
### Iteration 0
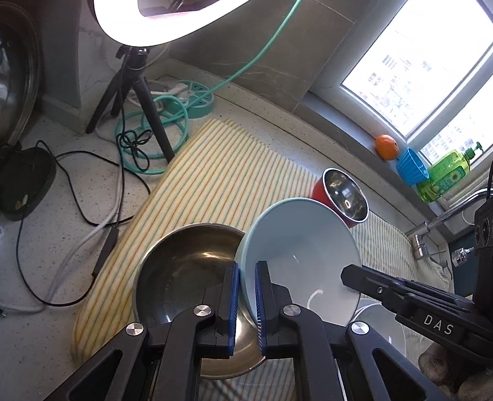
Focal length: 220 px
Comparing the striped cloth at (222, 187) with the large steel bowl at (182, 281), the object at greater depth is the striped cloth.
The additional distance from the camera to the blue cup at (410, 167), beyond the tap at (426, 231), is sixty-four millimetres.

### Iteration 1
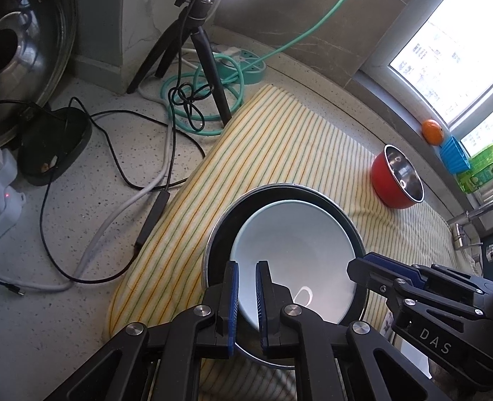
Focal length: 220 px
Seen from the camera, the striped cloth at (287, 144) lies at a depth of two hundred ninety-nine millimetres.
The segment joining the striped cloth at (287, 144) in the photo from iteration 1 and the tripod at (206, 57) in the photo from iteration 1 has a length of one hundred sixty-two millimetres.
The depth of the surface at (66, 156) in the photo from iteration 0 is two hundred seventy-six millimetres.
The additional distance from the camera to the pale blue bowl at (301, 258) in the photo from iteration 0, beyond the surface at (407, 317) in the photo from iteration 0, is eighty-seven millimetres.
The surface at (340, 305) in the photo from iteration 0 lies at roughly one hundred fifty-three millimetres from the camera.
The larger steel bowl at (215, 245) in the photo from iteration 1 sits one hundred forty-two millimetres from the camera.
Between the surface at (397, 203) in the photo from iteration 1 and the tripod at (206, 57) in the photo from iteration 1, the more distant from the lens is the surface at (397, 203) in the photo from iteration 1.
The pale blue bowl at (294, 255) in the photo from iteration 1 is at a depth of one hundred seventy-six millimetres.
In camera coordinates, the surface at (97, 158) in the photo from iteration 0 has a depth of three hundred one millimetres.
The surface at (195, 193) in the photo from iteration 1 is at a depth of two hundred twenty-six millimetres.
